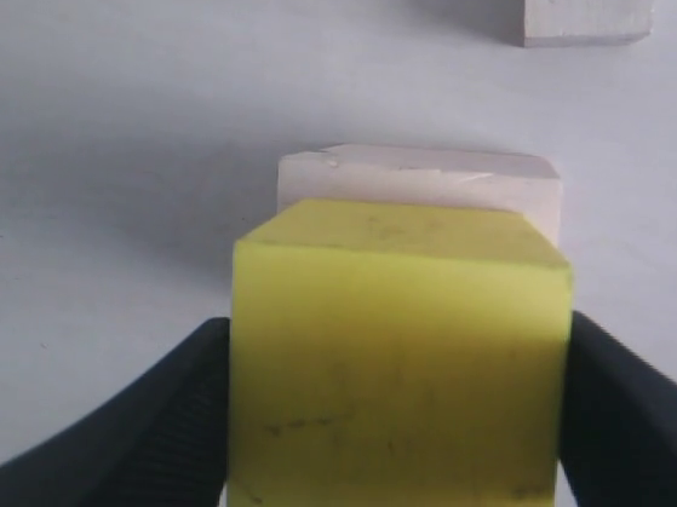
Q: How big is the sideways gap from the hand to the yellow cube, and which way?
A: right: 1 millimeter
